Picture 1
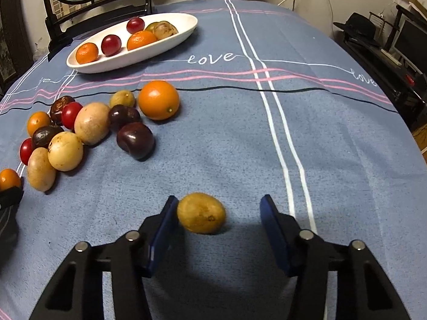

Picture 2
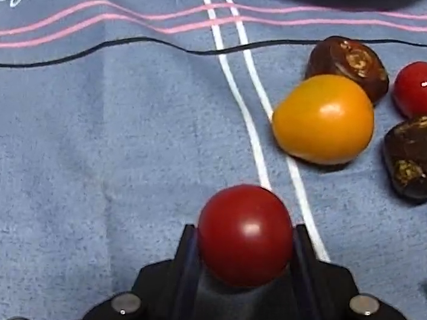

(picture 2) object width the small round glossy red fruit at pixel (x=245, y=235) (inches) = 1.1
